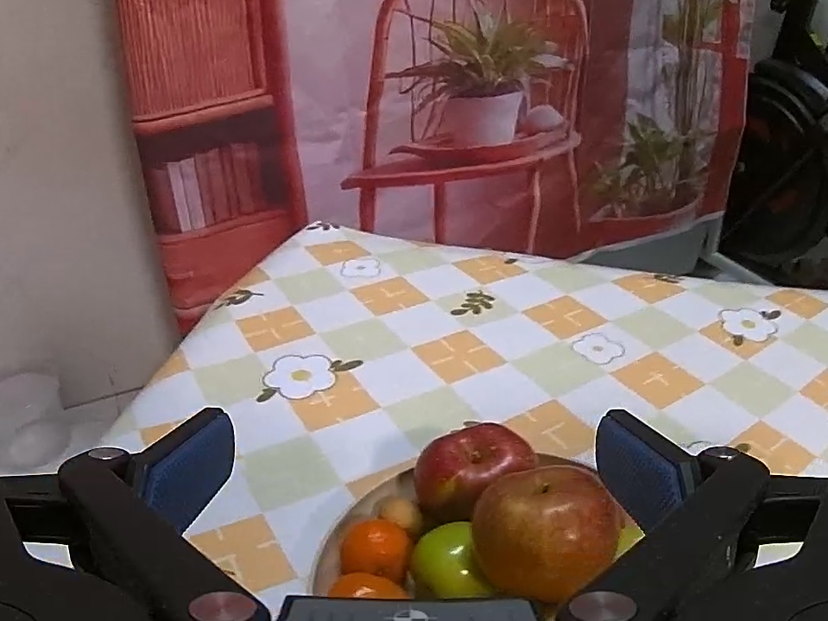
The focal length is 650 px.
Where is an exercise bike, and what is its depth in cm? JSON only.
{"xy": [796, 194], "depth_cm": 131.2}
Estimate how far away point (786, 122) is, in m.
1.268
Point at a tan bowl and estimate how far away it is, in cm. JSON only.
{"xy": [398, 487], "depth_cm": 35.3}
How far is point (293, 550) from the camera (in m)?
0.337
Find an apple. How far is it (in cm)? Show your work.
Pixel: (460, 464)
Edges: (418, 504), (512, 431)
Size in pixels = √((512 - 418)² + (504 - 431)²) = 119 px
Real size ≈ 6.3 cm
Depth = focal length · real size / size in pixels = 650 · 6.3 / 119 = 34.4 cm
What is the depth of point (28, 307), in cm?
103.6
